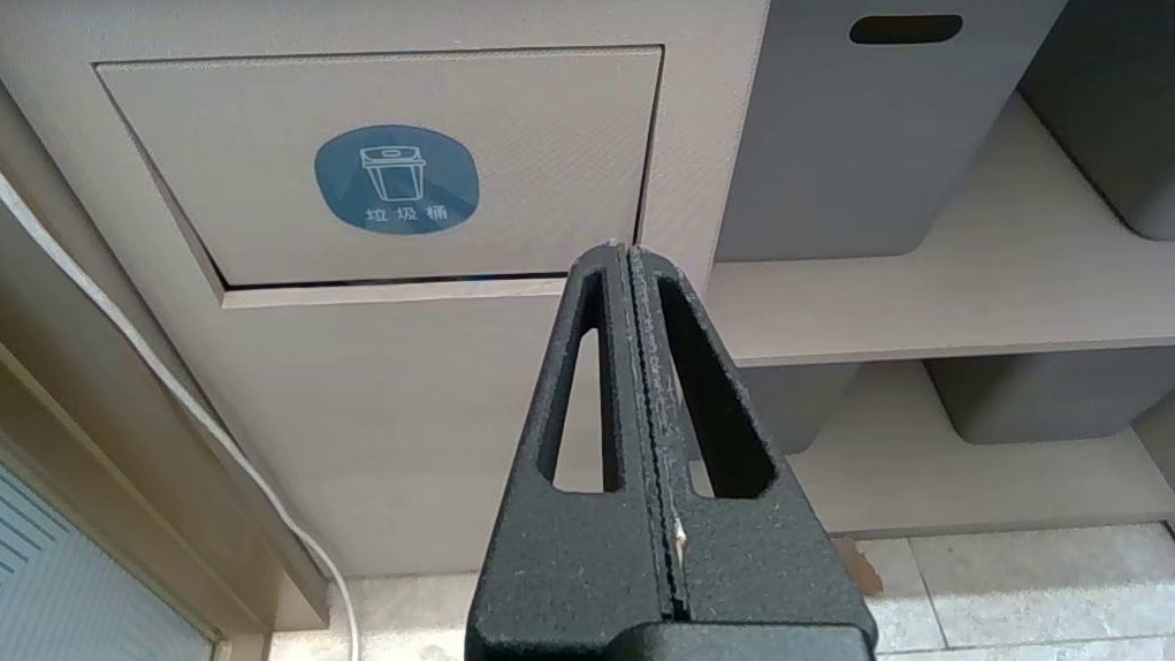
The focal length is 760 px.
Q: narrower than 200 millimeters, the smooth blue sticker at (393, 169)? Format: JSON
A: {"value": true}
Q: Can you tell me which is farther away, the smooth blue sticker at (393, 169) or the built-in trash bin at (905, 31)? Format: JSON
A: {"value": "built-in trash bin"}
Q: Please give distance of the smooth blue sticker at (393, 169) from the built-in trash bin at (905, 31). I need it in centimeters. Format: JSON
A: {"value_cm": 38.1}
